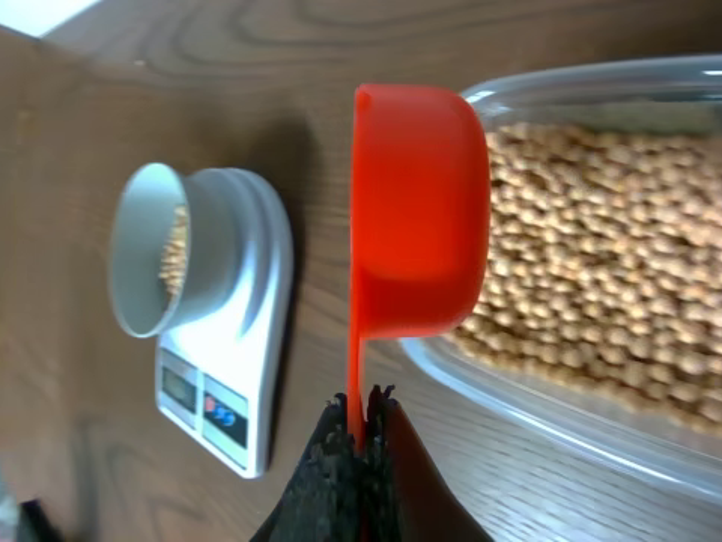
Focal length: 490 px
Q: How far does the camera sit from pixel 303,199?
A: ~13.9 inches
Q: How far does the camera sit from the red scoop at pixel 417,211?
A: ~3.5 inches
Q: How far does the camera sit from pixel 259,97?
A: ~15.7 inches
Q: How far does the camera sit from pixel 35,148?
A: ~33.3 inches
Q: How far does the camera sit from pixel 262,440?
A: ~13.6 inches
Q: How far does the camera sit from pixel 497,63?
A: ~10.2 inches
